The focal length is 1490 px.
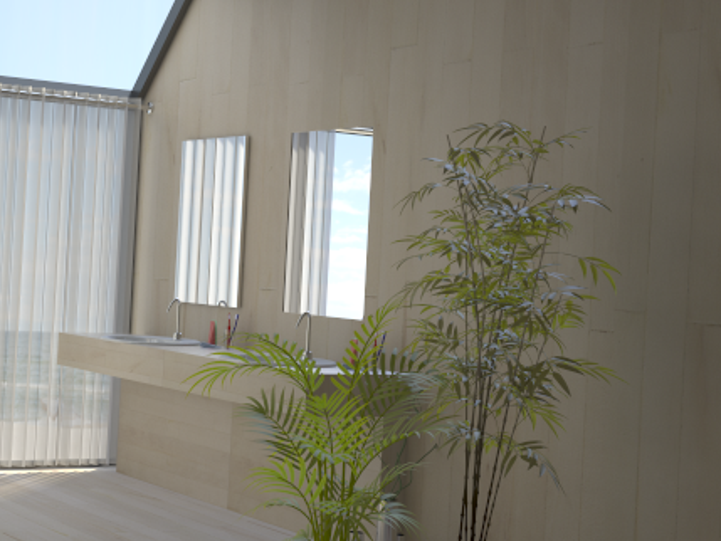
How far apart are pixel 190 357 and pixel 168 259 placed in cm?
141

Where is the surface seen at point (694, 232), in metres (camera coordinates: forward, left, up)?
(5.16, -1.11, 0.13)

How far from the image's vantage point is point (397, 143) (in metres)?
6.50

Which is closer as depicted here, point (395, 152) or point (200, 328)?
point (395, 152)

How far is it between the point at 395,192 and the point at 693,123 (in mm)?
1634

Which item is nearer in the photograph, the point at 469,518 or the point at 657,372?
the point at 657,372

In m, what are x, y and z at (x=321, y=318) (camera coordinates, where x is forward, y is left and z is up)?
(6.91, 0.18, -0.22)

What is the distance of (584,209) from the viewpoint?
18.3ft

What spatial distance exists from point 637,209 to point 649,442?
81cm

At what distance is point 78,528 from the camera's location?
21.3ft

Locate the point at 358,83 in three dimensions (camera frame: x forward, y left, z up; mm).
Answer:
(6748, 11, 847)

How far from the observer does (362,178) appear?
6.71 metres

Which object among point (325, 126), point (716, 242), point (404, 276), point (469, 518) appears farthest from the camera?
point (325, 126)

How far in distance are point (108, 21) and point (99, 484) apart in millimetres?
11427

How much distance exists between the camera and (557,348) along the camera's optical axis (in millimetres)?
5670

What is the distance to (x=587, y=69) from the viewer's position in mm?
5598

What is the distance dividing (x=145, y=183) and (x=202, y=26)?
3.32 ft

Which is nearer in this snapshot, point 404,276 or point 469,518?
point 469,518

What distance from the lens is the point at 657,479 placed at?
5.25 meters

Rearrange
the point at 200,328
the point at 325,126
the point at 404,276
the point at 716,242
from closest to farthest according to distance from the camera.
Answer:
the point at 716,242
the point at 404,276
the point at 325,126
the point at 200,328

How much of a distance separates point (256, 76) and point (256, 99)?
12 cm

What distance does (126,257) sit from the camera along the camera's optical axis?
831cm

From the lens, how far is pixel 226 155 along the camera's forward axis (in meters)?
7.62
